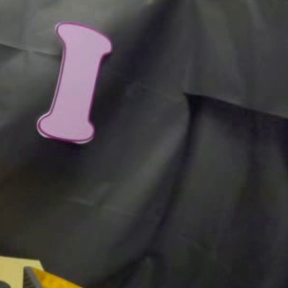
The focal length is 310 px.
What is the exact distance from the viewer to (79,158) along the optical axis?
777mm

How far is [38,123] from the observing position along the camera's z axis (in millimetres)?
668

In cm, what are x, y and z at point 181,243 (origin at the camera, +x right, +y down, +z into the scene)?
(16.1, 34.7, 95.8)

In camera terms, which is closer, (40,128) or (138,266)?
(40,128)

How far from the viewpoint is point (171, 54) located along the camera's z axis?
971 millimetres

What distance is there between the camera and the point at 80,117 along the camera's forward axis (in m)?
0.73

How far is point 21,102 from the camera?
2.081ft

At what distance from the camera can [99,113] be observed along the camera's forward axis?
78.2 centimetres

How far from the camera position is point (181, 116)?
1.02 metres

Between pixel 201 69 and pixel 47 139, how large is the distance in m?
0.64

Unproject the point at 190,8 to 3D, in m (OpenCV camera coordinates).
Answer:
(0.251, -0.544, 1.061)

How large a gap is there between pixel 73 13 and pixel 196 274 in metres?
0.92

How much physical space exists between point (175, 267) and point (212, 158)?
0.40 m

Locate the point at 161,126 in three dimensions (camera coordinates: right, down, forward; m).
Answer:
(0.056, -0.058, 0.964)

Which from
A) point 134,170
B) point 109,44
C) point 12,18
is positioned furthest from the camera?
point 134,170

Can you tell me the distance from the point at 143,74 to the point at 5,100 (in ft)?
1.42

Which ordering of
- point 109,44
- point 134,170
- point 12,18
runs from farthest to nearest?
point 134,170, point 109,44, point 12,18

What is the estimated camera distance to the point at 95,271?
3.036 feet

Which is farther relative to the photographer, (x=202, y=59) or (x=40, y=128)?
(x=202, y=59)

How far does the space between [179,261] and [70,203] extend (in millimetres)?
449

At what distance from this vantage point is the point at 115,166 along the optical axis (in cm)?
86.2

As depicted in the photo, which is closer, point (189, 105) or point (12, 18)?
point (12, 18)

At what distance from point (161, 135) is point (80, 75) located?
36.6 centimetres
